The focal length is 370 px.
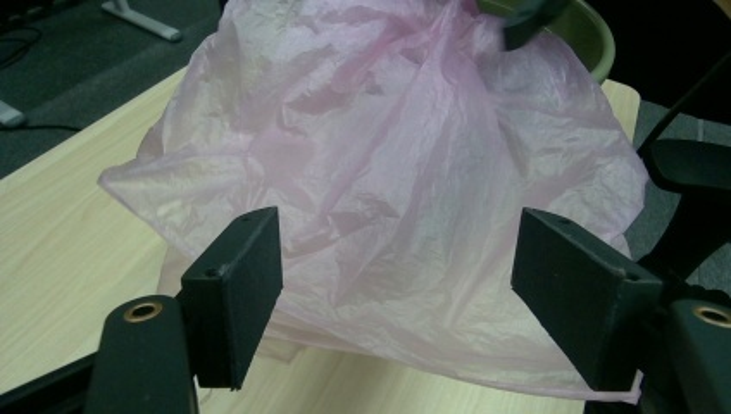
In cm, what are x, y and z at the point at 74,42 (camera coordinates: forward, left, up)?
(170.4, 132.9, 75.5)

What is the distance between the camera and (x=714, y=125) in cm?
158.0

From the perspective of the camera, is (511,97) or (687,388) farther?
(511,97)

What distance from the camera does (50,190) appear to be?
39.3 centimetres

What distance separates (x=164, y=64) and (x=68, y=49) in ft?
1.53

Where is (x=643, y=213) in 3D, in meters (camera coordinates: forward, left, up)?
(1.294, -0.980, -0.024)

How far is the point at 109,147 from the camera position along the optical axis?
0.44 m

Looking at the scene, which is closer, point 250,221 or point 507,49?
point 250,221

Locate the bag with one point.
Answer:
[406, 173]

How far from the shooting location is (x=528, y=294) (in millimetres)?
103

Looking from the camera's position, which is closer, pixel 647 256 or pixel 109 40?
pixel 647 256

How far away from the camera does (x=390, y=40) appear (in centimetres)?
20.7

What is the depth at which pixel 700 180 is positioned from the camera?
47.0 cm

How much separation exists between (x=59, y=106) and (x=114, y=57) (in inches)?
13.69

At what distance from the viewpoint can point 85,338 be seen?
305 millimetres

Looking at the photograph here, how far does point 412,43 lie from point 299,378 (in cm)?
25.8

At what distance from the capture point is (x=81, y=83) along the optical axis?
5.011 feet

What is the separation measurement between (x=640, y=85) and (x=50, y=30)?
252.4 cm
